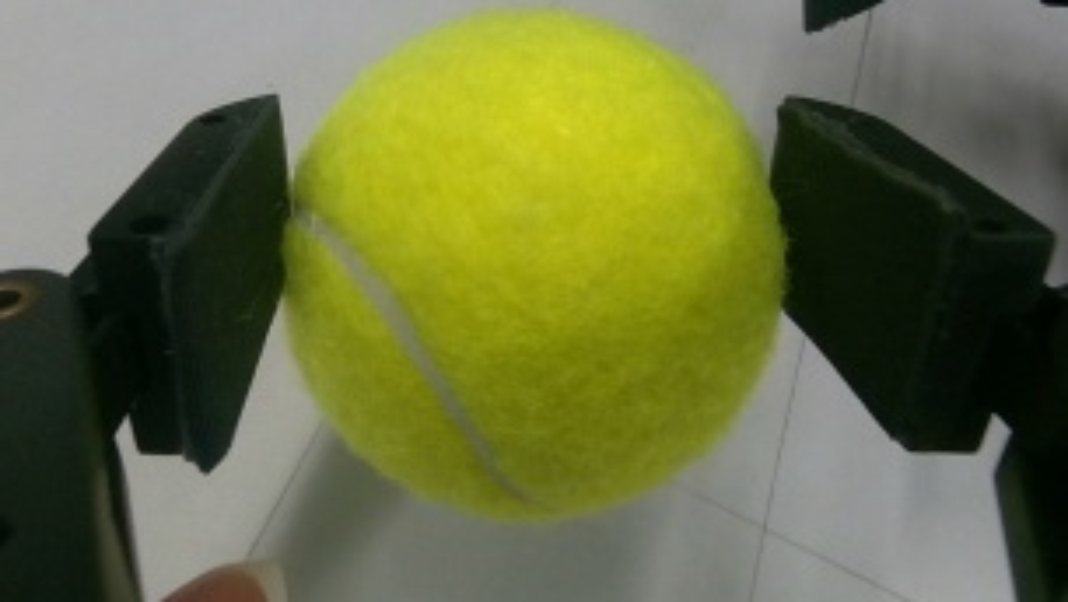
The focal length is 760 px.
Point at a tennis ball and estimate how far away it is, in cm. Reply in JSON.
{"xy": [534, 239], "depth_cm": 6.7}
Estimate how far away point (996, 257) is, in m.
0.073
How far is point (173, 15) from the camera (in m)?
0.192
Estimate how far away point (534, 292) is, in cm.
6.7
